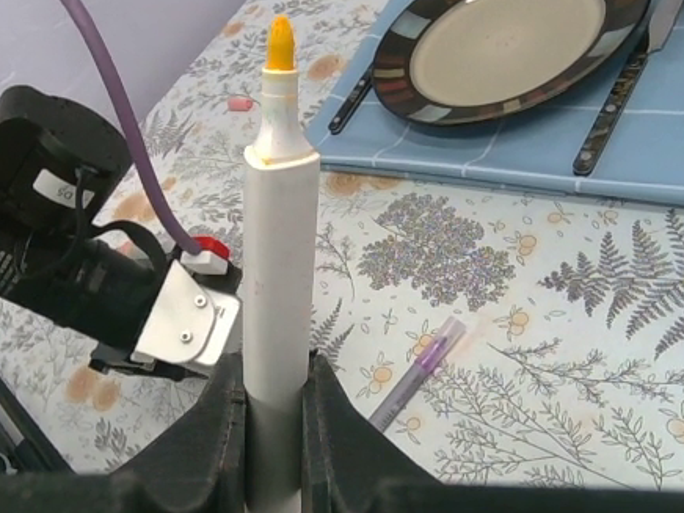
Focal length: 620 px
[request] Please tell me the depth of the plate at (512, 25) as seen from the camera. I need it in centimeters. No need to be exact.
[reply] 55
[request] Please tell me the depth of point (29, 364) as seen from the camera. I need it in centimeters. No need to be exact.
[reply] 60
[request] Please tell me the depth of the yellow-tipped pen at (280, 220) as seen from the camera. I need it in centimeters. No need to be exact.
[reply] 10
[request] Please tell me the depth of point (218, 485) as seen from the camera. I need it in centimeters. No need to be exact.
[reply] 7
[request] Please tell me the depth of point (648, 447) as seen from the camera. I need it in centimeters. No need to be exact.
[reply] 32
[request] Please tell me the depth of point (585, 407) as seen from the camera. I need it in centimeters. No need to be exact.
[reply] 35
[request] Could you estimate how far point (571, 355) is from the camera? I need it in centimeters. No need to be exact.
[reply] 37
